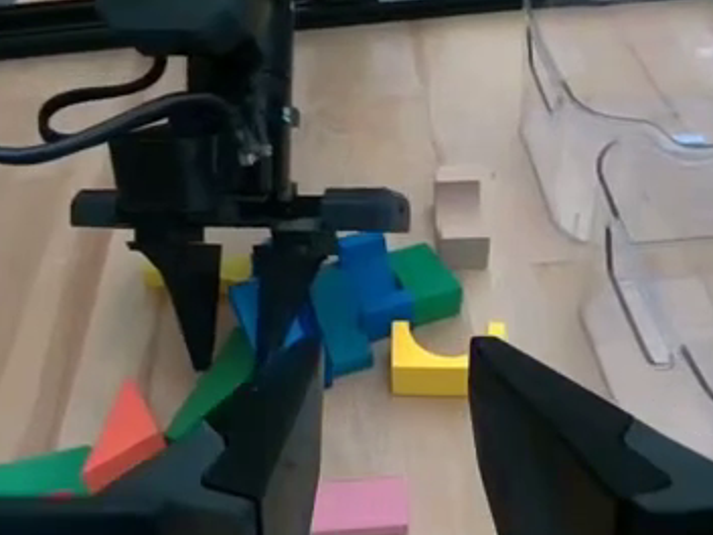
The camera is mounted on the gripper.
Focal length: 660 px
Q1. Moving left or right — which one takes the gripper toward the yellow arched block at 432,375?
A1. right

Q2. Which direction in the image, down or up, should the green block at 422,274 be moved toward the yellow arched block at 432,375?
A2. down

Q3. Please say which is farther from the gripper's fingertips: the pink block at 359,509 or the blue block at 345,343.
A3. the blue block

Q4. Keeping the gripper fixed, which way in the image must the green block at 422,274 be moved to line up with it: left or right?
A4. left

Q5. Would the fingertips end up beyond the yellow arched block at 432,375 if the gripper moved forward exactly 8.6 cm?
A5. no

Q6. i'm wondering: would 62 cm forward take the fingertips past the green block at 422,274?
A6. yes

